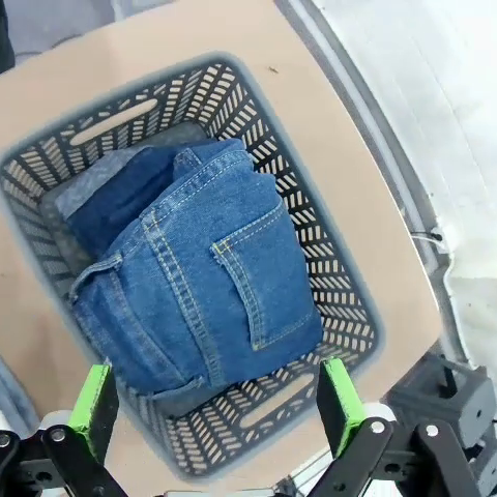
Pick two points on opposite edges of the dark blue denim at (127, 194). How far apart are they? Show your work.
Actual size ≈ 13.8 cm
Edge pixels: (79, 242), (176, 146)
Size in the image = √((176 - 79)² + (242 - 146)²) = 136 px
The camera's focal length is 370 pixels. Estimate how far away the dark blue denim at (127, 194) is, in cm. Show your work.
Depth = focal length × actual size / size in the image = 370 × 13.8 / 136 = 37.5 cm
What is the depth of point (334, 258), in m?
0.315
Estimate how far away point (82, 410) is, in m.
0.104
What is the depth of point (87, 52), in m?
0.377
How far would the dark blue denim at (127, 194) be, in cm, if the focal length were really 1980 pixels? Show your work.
Depth = focal length × actual size / size in the image = 1980 × 13.8 / 136 = 200.9 cm
